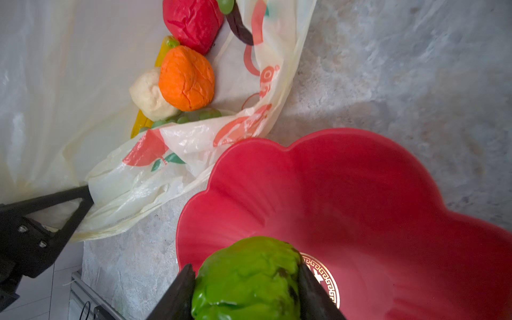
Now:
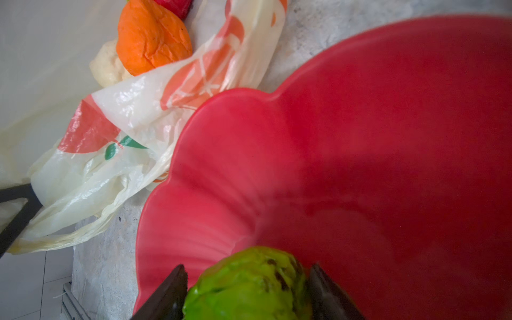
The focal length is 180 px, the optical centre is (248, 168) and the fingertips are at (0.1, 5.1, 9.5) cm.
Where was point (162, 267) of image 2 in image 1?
[196, 252]
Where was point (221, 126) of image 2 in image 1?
[249, 158]
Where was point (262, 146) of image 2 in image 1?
[276, 173]
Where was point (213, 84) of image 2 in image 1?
[248, 133]
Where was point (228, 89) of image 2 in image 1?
[257, 137]
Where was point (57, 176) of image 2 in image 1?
[115, 182]
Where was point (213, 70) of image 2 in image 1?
[250, 127]
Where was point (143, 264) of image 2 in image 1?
[182, 250]
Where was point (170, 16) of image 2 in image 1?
[201, 59]
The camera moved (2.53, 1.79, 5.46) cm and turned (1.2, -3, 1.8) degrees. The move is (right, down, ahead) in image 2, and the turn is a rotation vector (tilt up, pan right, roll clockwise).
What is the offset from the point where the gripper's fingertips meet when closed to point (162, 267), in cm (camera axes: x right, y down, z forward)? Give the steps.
Match in image 1: (196, 252)
Lens distortion: small
Corrected for the turn = (196, 252) rotated by (-1.2, 3, -1.8) degrees = (208, 257)
Shift in x = 208 − 162 = 46 px
Pixels from centre = 208 − 248 = -40 px
Depth = (focal length × move right − pixels from centre × move ahead) / shift = (180 × 2.53 − (-40) × 5.46) / 46 = (455.4 − (-218.4)) / 46 = 673.8 / 46 = 14.6 cm
Right of the camera ≈ -7.0 cm
Down from the camera ≈ 7.5 cm
Offset = (right, down, depth) − fingertips = (-7.0, 7.5, 14.6) − (0.1, 5.1, 9.5) = (-7.1, 2.4, 5.1) cm
Is that point where the fingertips would close? no
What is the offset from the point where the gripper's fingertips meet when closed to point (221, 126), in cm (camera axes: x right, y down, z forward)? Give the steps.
Match in image 1: (249, 158)
Lens distortion: small
Corrected for the turn = (249, 158) rotated by (-1.2, 3, -1.8) degrees = (258, 162)
Shift in x = 258 − 221 = 37 px
Pixels from centre = 258 − 248 = 10 px
Depth = (focal length × move right − pixels from centre × move ahead) / shift = (180 × 2.53 − 10 × 5.46) / 37 = (455.4 − 54.6) / 37 = 400.8 / 37 = 10.8 cm
Right of the camera = (x − centre x) × depth / focal length = (221 − 248) × 10.8 / 180 = -1.6 cm
Down from the camera = (y − centre y) × depth / focal length = (126 − 168) × 10.8 / 180 = -2.5 cm
Offset = (right, down, depth) − fingertips = (-1.6, -2.5, 10.8) − (0.1, 5.1, 9.5) = (-1.7, -7.6, 1.3) cm
Is that point where the fingertips would close? no
